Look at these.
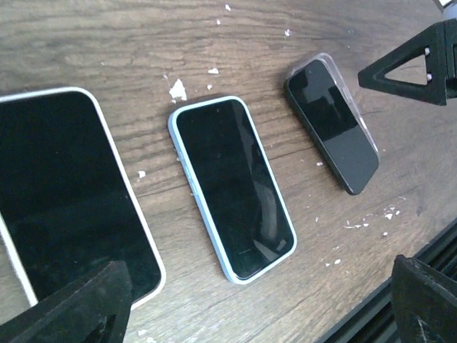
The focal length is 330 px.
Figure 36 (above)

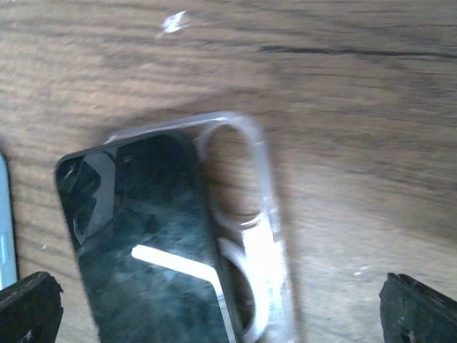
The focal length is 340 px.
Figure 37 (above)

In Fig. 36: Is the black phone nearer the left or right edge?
right
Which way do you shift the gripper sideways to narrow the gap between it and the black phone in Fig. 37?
left
